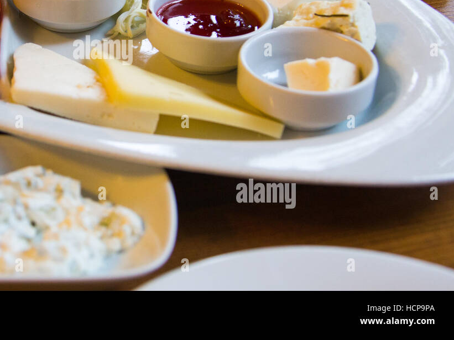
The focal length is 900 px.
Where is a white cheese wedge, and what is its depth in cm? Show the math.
Pixel: (172, 96)
Endpoints: (88, 62), (281, 134)
Size in pixels = sqrt((281 - 88)**2 + (134 - 62)**2) = 206 px
Actual size ~ 9.9 cm
Depth = focal length * actual size / size in pixels = 900 * 9.9 / 206 = 43.3 cm
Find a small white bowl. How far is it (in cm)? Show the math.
Pixel: (301, 101)
Endpoints: (239, 67), (374, 87)
Size in pixels = sqrt((374 - 239)**2 + (87 - 67)**2) = 136 px
Actual size ~ 6.7 cm
Depth = focal length * actual size / size in pixels = 900 * 6.7 / 136 = 44.3 cm
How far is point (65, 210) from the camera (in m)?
0.38
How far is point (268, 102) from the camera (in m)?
0.43
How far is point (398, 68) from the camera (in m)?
0.47
